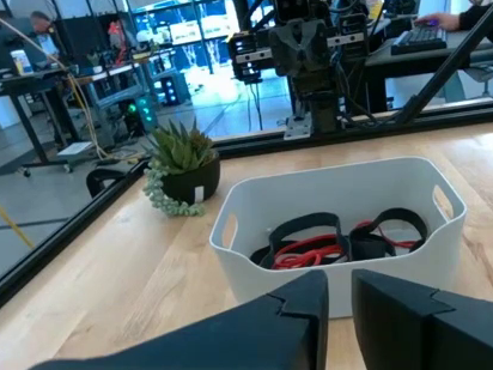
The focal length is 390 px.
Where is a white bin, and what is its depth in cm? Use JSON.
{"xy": [352, 189], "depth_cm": 39.9}
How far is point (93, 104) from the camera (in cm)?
379.7
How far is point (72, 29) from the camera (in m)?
3.62
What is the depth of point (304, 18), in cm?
52.0
